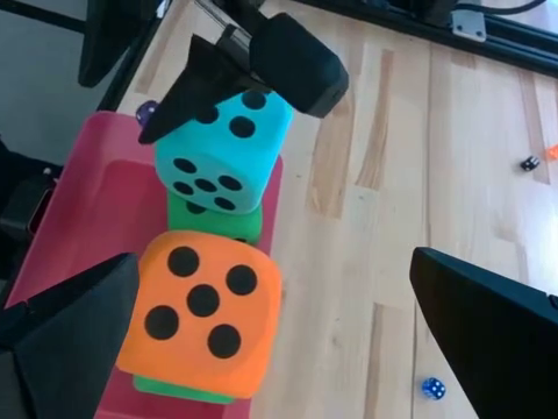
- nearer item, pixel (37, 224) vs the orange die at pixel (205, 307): orange die at pixel (205, 307)
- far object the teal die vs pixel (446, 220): pixel (446, 220)
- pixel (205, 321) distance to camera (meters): 0.19
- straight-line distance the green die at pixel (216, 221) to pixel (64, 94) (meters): 1.35
